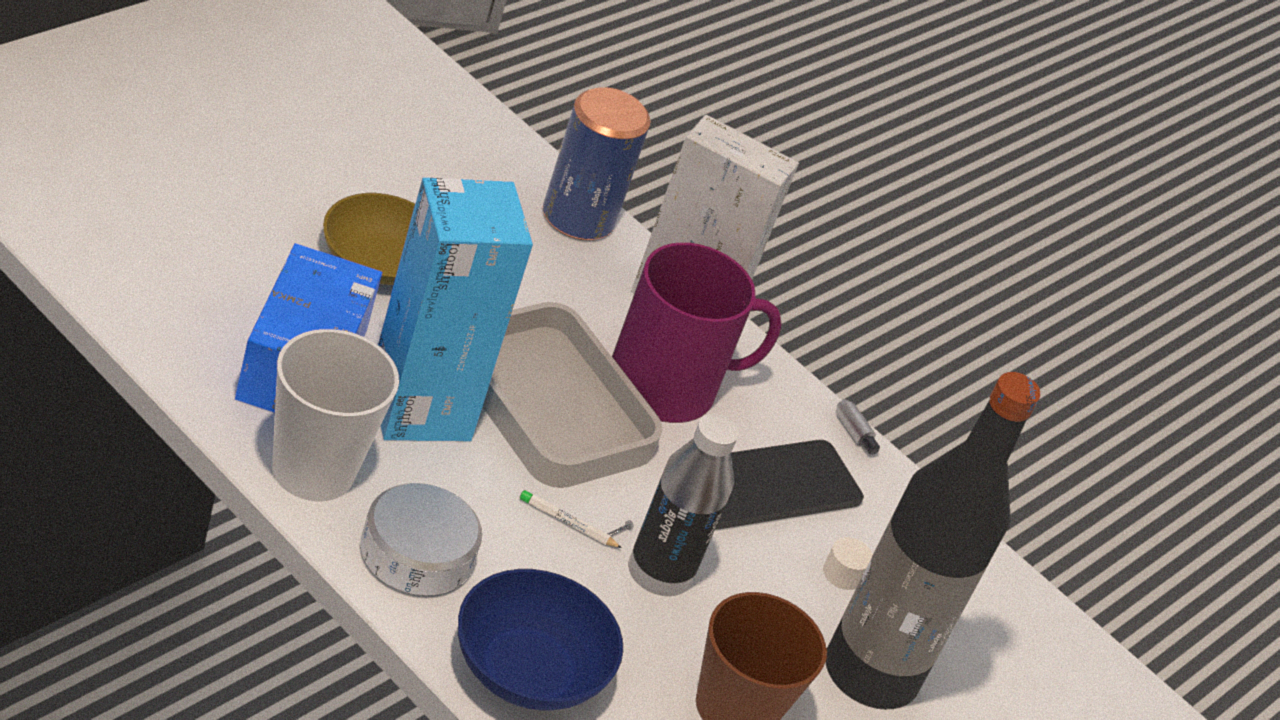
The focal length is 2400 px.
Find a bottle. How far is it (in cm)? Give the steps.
Location: (930, 558)
Endpoints: (893, 514), (989, 562)
Apparent span = √((989 - 893)² + (562 - 514)²) = 107 px
Real span ≈ 7.5 cm
Distance from the camera = focal length · real span / apparent span = 2400 · 7.5 / 107 = 168.2 cm
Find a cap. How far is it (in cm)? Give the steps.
Location: (847, 563)
Endpoints: (835, 585), (857, 540)
Apparent span = √((857 - 835)² + (585 - 540)²) = 50 px
Real span ≈ 3.9 cm
Distance from the camera = focal length · real span / apparent span = 2400 · 3.9 / 50 = 187.2 cm
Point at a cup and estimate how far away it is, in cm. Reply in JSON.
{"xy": [760, 653], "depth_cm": 174.2}
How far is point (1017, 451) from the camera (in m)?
3.399
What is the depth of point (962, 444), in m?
1.649
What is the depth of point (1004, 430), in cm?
161.1
